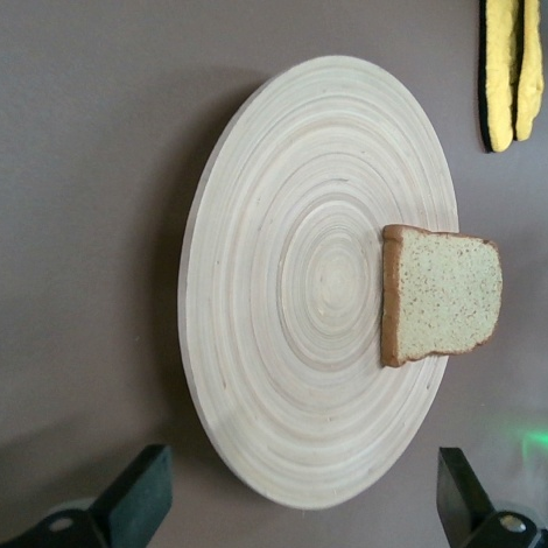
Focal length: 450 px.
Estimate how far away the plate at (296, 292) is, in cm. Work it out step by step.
Real size ≈ 27.2 cm
Opposite edges: (297, 507), (334, 56)
Size in pixels = sqrt((334 - 297)^2 + (507 - 56)^2) = 453 px
Distance = focal length * real size / size in pixels = 450 * 27.2 / 453 = 27.0 cm
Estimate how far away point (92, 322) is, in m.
0.203
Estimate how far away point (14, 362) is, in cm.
17.9
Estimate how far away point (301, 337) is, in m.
0.303
